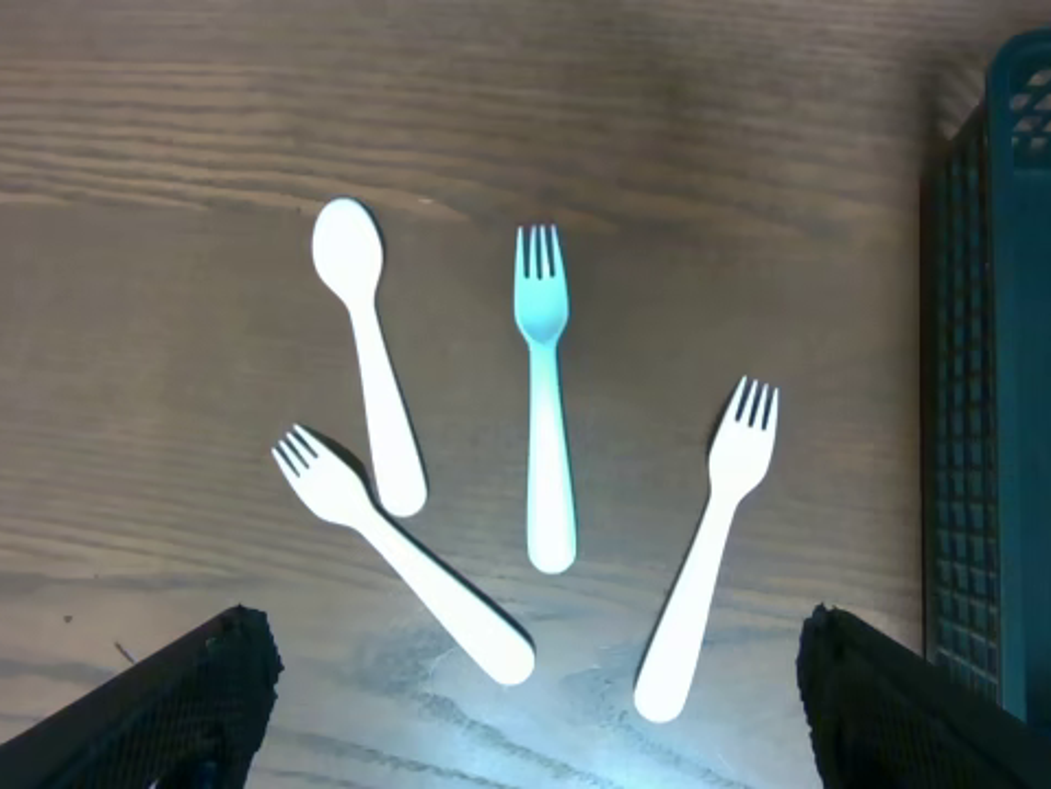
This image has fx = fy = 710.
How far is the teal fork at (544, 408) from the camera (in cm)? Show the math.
True span ≈ 16.5 cm
Edge pixels: (539, 224), (549, 572)
Span in pixels = √((549 − 539)² + (572 − 224)²) = 348 px
Distance = focal length × true span / span in pixels = 710 × 16.5 / 348 = 33.7 cm
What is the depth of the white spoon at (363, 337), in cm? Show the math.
True span ≈ 15.8 cm
Edge pixels: (339, 200), (396, 515)
Span in pixels = √((396 − 339)² + (515 − 200)²) = 320 px
Distance = focal length × true span / span in pixels = 710 × 15.8 / 320 = 35.1 cm
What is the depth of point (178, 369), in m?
0.35
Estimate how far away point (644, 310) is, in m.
0.34
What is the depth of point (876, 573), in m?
0.32
